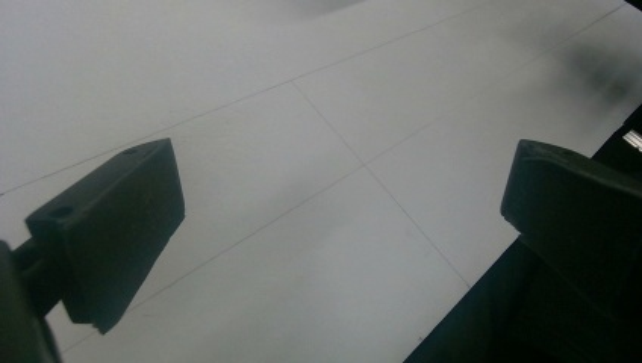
Of pixel column 103, row 120 and pixel column 118, row 38, the more remote from the camera is pixel column 118, row 38.
Seen from the camera, pixel column 164, row 79 lies at a depth of 23.9 centimetres.
The additional distance from the camera to pixel column 224, row 41, beyond pixel column 127, row 336, is 11.2 centimetres.
The distance from pixel column 164, row 79 to pixel column 224, row 41 is 6.3 centimetres.
In camera coordinates, pixel column 412, row 212 has a depth of 23.1 centimetres.
Taking depth into account, pixel column 118, row 38 and pixel column 306, row 303 are 23.8 centimetres apart.
